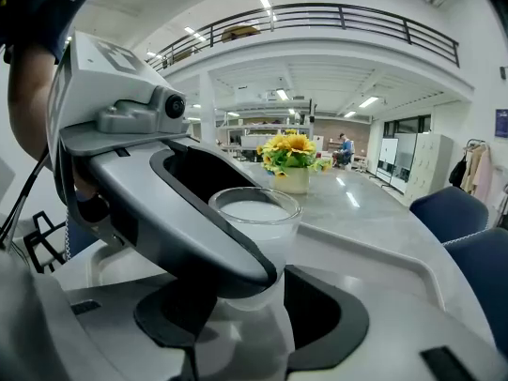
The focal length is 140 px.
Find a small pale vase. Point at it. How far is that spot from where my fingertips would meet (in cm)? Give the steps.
Where the fingertips would meet: pixel (241, 263), depth ~ 10.7 cm
Small pale vase: pixel (296, 183), depth ~ 39.5 cm
Ahead = object depth - fingertip depth = 39.5 - 10.7 = 28.8 cm
Right of the fingertips ~ 14.0 cm
Down from the fingertips ~ -9.2 cm
Straight-line distance = sqrt(ahead**2 + right**2 + down**2) = sqrt(28.8**2 + 14.0**2 + (-9.2)**2) = 33.3 cm
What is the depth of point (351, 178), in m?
0.60
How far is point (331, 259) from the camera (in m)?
0.15
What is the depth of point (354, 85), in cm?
257.0
